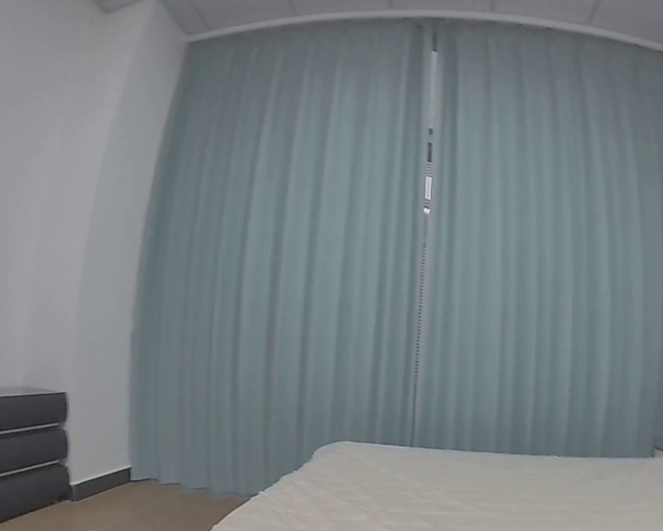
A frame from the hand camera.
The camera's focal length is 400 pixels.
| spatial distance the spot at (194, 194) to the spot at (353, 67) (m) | 1.18 |
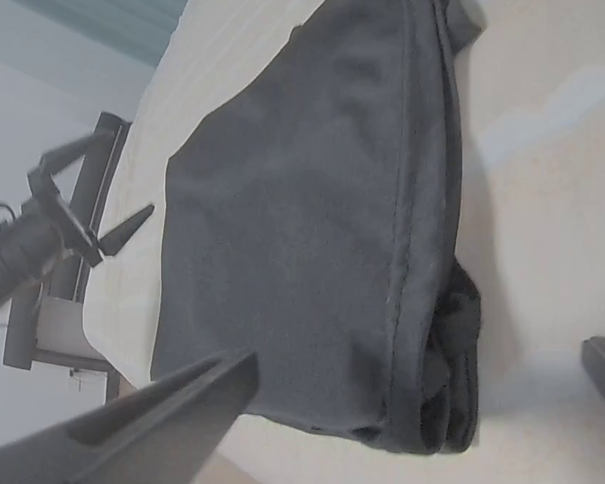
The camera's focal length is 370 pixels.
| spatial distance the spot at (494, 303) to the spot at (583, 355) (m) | 0.03 |
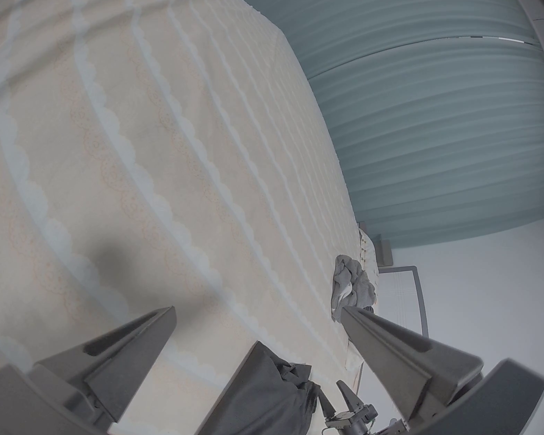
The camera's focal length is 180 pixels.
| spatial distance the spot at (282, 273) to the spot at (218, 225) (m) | 0.15 |
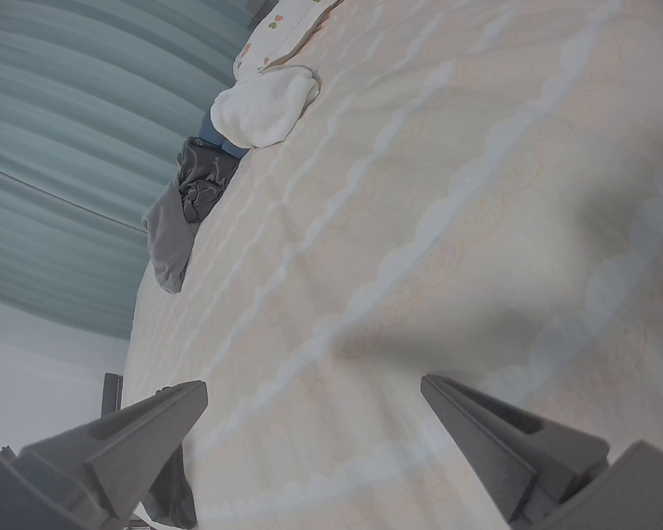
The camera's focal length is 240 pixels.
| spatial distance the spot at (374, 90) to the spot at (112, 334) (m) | 3.16 |
